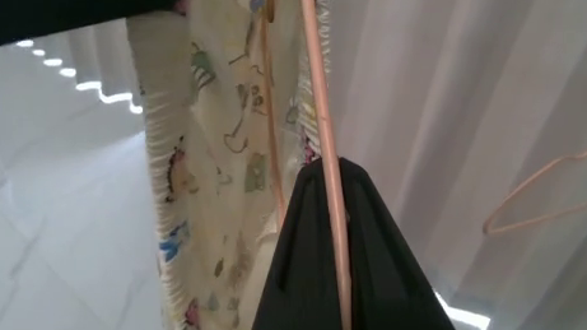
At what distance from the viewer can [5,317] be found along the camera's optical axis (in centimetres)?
117.0

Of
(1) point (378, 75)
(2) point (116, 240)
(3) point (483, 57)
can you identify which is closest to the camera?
(3) point (483, 57)

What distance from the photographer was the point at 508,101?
3.101 feet

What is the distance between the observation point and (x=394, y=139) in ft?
3.901

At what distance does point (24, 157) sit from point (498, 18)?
5.901ft

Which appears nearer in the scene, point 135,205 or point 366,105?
point 366,105

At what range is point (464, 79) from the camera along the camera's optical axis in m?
0.985

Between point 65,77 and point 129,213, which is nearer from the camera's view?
point 129,213

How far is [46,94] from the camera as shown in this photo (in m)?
2.100

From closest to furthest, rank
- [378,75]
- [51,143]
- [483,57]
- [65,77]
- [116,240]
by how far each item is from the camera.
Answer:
[483,57] < [378,75] < [116,240] < [51,143] < [65,77]

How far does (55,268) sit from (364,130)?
108.5cm

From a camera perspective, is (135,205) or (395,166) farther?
(135,205)

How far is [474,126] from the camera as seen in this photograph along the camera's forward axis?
3.374ft

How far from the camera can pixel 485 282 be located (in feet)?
3.948

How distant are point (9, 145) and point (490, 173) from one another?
1870 millimetres

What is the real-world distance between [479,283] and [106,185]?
140.6cm

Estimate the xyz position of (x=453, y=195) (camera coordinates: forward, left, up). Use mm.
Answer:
(1156, -453, -86)

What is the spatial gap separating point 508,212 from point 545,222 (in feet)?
0.285

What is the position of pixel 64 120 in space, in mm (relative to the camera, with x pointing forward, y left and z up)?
(1952, 1084, 211)

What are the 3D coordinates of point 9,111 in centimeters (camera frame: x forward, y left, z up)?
(195.8, 135.1, 25.5)

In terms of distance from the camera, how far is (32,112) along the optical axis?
196.9 cm

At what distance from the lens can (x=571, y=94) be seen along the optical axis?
85.8 cm

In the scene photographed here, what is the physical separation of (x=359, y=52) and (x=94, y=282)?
1074 mm
